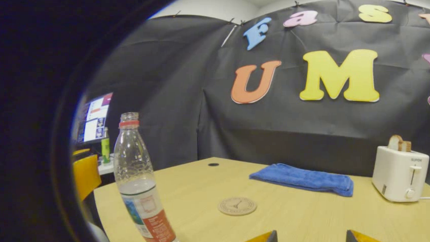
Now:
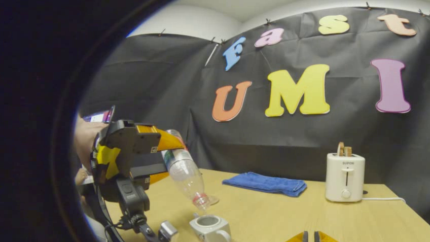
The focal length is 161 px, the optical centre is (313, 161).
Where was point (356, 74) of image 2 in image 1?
[405, 65]
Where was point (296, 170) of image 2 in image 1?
[337, 163]
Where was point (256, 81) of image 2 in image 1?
[288, 61]
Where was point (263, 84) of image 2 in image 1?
[297, 64]
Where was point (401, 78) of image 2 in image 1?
out of view
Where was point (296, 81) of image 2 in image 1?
[339, 64]
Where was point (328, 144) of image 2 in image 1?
[378, 136]
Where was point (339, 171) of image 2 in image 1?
[407, 169]
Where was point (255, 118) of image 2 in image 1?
[287, 102]
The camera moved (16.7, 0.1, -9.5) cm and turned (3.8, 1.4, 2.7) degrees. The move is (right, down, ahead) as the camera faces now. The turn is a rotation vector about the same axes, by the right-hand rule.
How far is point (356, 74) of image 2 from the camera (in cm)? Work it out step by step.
Match in image 1: (405, 65)
Lens distortion: too large to triangulate
Depth by eye ≈ 62.7 cm
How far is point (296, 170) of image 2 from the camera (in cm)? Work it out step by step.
Match in image 1: (337, 163)
Lens distortion: small
Without the rotation = (337, 163) rotated by (-3.8, -1.4, -2.7) degrees = (333, 173)
Shift in x = 333 - 296 = 37 px
Pixels from centre = 333 - 313 = 20 px
Depth = (focal length × move right - pixels from centre × move ahead) / shift = (161 × 16.7 - 20 × (-9.5)) / 37 = (2688.7 - (-190)) / 37 = 2878.7 / 37 = 77.8 cm
